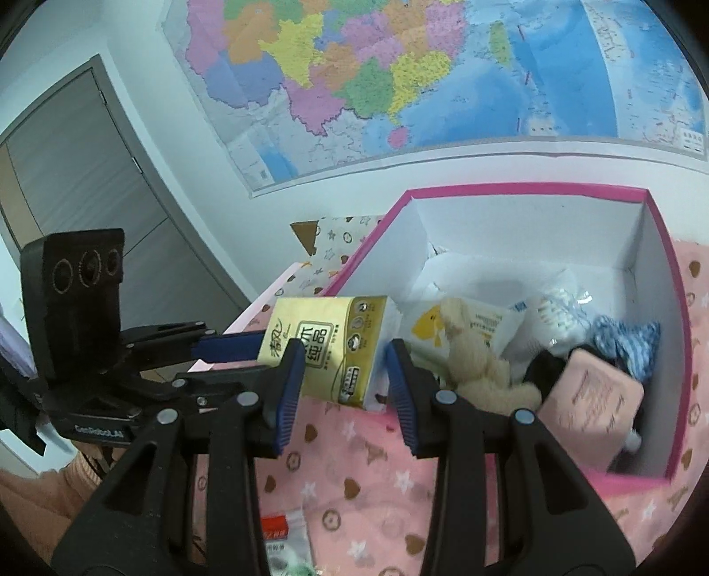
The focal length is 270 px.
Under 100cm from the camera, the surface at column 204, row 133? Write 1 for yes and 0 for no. 1
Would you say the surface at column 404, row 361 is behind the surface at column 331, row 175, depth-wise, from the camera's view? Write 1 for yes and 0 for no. 0
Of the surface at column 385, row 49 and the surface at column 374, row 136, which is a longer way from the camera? the surface at column 374, row 136
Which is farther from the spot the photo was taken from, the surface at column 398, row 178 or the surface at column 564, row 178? the surface at column 398, row 178
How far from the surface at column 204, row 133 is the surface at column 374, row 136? 57.1cm
